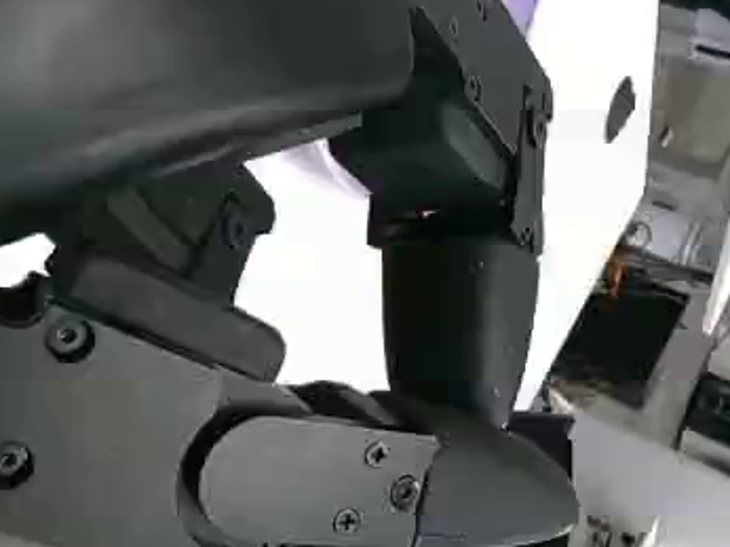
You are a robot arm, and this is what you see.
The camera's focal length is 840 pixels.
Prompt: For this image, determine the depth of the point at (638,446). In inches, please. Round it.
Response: About 124 in

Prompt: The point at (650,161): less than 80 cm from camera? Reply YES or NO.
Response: NO

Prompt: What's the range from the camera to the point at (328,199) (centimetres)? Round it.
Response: About 36 cm

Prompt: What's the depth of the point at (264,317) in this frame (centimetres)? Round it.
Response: About 35 cm

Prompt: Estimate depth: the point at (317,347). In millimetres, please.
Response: About 397 mm

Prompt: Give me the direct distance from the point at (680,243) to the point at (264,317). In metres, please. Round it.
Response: About 2.56 m

